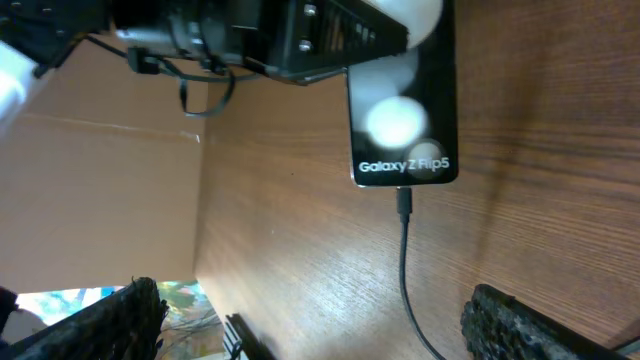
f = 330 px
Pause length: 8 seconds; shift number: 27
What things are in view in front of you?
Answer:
I can see a dark phone with a black cable plugged into it, along with black mechanical parts of the gripper.
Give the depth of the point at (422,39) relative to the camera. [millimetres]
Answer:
205 millimetres.
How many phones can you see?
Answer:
Just one
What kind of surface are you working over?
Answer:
I'm working over a brown surface with a wood grain.
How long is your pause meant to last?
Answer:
My pause is meant to last 8 seconds.
